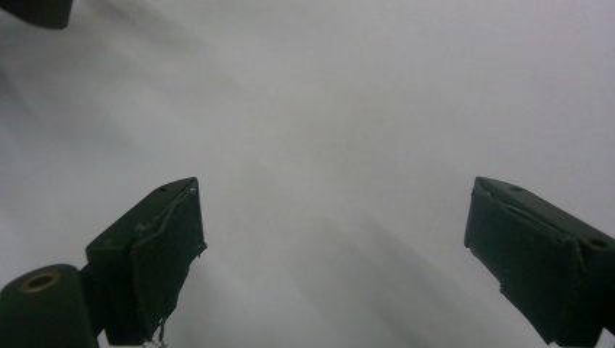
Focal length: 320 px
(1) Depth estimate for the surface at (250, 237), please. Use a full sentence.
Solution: The distance between the lens and the surface at (250, 237) is 0.141 m.
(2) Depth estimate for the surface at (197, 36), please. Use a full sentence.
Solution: The distance between the lens and the surface at (197, 36) is 0.210 m.
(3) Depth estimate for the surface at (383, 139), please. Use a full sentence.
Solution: The distance between the lens and the surface at (383, 139) is 0.161 m.
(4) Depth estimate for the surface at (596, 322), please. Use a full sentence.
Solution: The distance between the lens and the surface at (596, 322) is 0.061 m.
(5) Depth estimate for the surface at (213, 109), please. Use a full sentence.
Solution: The distance between the lens and the surface at (213, 109) is 0.178 m.
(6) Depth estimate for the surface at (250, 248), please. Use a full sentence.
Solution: The distance between the lens and the surface at (250, 248) is 0.138 m.
